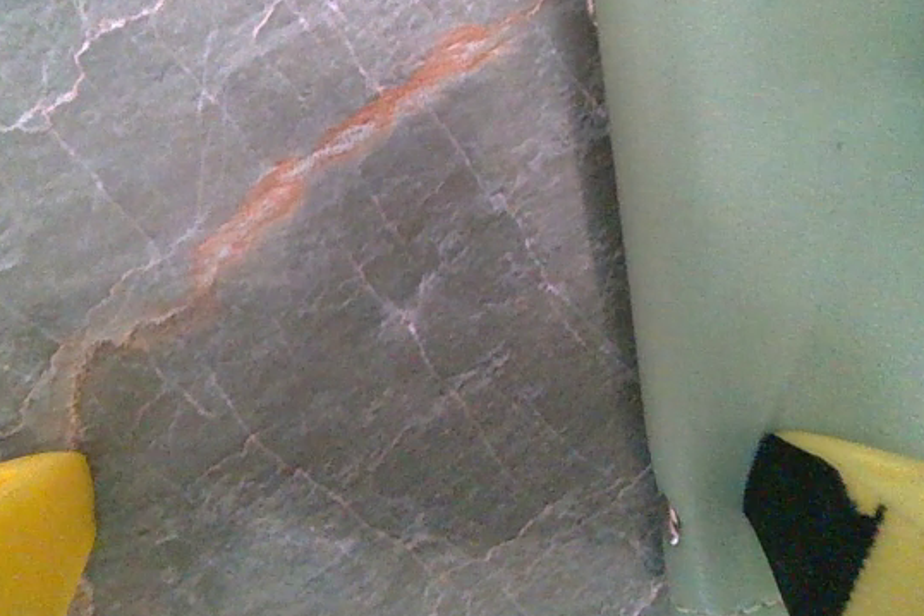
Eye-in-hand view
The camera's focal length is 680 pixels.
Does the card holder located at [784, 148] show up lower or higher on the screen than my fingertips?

higher

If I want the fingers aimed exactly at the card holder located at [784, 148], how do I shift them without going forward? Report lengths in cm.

right 4.2 centimetres, then up 4.5 centimetres

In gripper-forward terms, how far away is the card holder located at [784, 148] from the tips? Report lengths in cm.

0.7 centimetres

